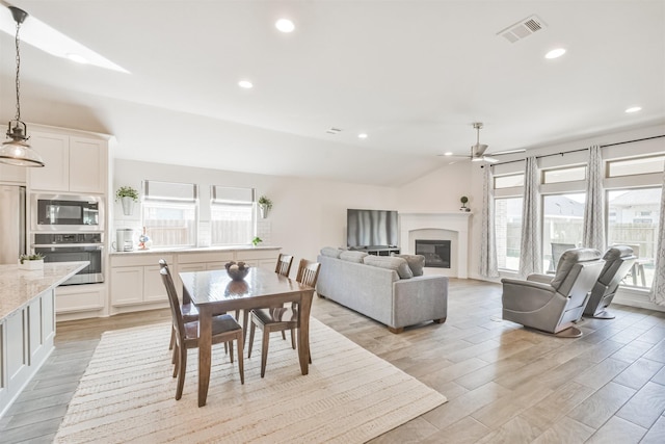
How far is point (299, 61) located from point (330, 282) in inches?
133

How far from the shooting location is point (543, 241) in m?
6.18

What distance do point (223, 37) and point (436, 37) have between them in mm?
1783

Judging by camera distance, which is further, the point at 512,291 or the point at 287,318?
the point at 512,291

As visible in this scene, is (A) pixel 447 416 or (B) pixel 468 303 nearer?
(A) pixel 447 416

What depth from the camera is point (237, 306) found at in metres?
2.32

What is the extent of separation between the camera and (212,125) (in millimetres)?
4652

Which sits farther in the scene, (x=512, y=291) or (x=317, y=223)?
(x=317, y=223)

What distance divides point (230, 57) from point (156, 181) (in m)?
3.49

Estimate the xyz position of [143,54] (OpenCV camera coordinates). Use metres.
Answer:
(-1.75, -1.55, 2.73)

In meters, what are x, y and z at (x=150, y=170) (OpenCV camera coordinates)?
(-3.27, -0.93, 5.28)

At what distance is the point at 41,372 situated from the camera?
2.64 metres

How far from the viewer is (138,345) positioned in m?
3.23

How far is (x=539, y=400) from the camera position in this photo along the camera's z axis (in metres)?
2.30

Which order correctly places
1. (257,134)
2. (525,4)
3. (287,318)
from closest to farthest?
(525,4) → (287,318) → (257,134)

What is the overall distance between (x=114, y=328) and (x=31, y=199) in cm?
193

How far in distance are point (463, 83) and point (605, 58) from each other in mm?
1229

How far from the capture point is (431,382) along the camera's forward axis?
8.41ft

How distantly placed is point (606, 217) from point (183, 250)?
7.50 m

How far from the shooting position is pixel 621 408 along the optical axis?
7.30 ft

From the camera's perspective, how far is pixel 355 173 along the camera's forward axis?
727cm

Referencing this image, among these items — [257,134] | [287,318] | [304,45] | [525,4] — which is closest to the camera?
[525,4]

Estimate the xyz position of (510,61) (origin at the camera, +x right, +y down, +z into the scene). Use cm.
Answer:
(172, -154, 284)
